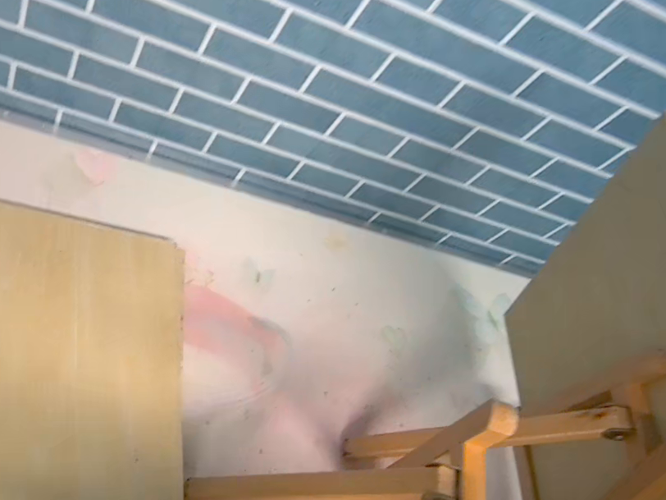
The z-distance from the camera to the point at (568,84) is seventy-four centimetres.
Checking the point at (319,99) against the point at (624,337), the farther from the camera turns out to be the point at (319,99).
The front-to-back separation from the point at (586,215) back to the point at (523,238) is thirty-two centimetres.
